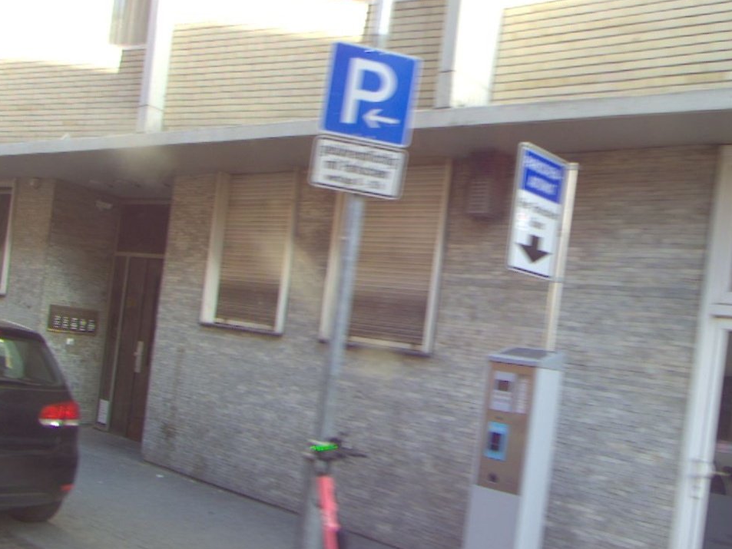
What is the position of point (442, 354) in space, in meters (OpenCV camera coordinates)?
(0.61, 0.60, 5.89)

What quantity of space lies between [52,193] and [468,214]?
6.73 meters

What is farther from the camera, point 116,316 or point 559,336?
point 116,316

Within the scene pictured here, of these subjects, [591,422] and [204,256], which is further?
[204,256]

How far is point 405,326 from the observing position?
6.32 metres

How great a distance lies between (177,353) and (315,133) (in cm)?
544

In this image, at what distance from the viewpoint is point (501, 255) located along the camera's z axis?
5648 millimetres

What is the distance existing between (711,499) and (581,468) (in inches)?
34.8

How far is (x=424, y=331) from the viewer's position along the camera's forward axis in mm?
6215

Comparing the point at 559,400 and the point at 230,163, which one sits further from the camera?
the point at 230,163

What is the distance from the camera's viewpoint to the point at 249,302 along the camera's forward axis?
784 centimetres

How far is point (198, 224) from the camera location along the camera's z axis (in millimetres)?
8437

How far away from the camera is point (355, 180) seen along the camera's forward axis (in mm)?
3612

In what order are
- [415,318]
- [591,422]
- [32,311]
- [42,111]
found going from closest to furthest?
[591,422] → [415,318] → [42,111] → [32,311]

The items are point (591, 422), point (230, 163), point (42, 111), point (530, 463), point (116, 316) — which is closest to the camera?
point (530, 463)

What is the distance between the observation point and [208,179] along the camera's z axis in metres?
8.44

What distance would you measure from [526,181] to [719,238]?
129cm

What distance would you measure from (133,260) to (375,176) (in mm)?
7638

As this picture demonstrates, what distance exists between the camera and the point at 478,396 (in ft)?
18.3

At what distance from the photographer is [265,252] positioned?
775 cm

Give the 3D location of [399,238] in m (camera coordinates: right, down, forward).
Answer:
(0.29, -0.29, 6.54)

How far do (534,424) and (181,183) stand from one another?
5525 mm

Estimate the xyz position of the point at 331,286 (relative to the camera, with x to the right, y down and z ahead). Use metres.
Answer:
(-0.29, 0.11, 6.91)
